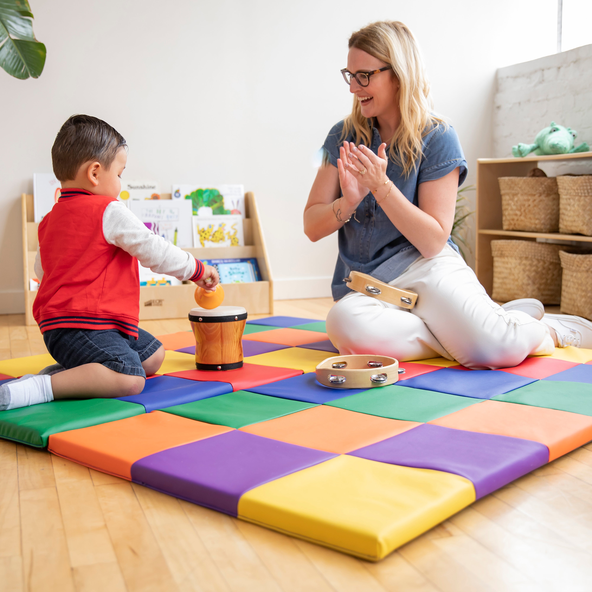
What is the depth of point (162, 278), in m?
2.791
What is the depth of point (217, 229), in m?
3.002
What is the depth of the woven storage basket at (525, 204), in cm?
287.7
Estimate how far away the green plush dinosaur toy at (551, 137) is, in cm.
280.5
